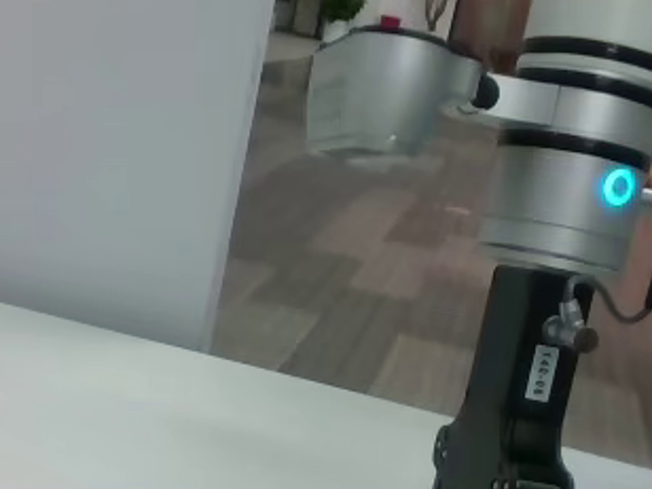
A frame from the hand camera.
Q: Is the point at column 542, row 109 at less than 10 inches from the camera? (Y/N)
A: N
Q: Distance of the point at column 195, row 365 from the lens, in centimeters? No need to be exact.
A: 82 centimeters
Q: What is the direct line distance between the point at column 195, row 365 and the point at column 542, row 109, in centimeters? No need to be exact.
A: 40 centimeters
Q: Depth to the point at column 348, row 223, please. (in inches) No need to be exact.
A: 181 inches
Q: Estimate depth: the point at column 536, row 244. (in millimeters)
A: 467 millimeters
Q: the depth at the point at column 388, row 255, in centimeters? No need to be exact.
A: 426 centimeters
